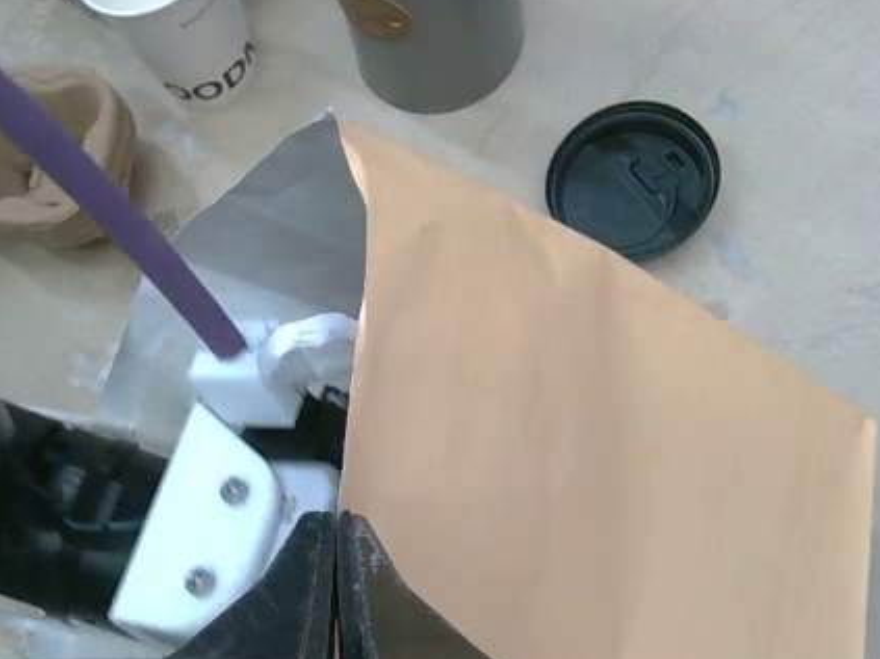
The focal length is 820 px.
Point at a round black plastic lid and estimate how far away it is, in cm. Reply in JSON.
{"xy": [635, 175], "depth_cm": 46.3}
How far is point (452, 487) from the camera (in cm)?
17.2
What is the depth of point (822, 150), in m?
0.451
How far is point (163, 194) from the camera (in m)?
0.534
